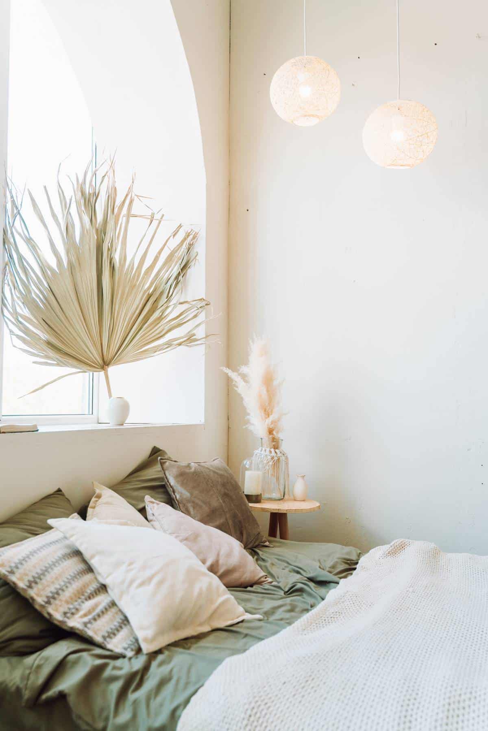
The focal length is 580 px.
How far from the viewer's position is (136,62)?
9.46ft

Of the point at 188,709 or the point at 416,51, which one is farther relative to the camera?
the point at 416,51

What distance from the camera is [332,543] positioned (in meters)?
2.48

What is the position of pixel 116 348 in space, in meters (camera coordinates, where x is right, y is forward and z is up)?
(-0.57, 2.59, 0.08)

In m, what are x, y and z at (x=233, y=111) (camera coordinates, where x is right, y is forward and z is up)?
(-0.07, 3.53, 1.55)

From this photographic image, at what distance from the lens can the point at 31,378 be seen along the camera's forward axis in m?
2.65

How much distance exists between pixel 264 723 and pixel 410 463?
2134 millimetres

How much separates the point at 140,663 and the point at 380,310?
7.43ft

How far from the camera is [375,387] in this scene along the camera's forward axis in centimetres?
307

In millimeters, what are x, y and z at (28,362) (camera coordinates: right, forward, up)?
(-977, 2633, 12)

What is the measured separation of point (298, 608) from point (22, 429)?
1.02m

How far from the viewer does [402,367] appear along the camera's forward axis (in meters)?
3.02

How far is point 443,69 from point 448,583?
2.55 meters

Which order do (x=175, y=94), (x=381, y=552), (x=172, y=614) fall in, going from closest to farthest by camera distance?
(x=172, y=614), (x=381, y=552), (x=175, y=94)

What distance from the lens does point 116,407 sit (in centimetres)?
254

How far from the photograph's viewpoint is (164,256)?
10.3 ft

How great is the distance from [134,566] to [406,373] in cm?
198

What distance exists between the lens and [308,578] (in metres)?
1.98

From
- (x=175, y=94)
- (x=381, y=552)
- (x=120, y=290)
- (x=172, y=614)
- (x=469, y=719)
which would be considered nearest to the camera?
(x=469, y=719)

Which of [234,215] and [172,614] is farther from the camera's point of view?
[234,215]

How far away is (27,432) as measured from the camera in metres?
1.87

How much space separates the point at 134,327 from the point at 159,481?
2.41 ft

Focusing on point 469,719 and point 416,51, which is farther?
point 416,51
